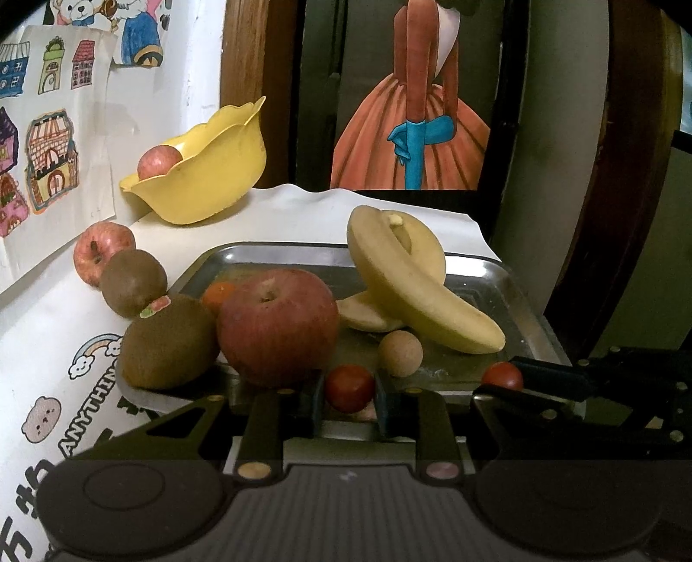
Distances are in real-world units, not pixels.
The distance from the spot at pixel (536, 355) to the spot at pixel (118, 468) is 24.9 cm.
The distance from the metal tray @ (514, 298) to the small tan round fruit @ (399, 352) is 14.5 cm.
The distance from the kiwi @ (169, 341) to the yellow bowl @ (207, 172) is 22.7 cm.
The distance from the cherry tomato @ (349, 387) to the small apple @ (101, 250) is 24.1 cm.
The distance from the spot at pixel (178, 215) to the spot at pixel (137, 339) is 24.7 cm.
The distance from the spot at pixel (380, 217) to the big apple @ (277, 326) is 11.8 cm.
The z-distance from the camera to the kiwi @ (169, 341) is 15.0 cm.
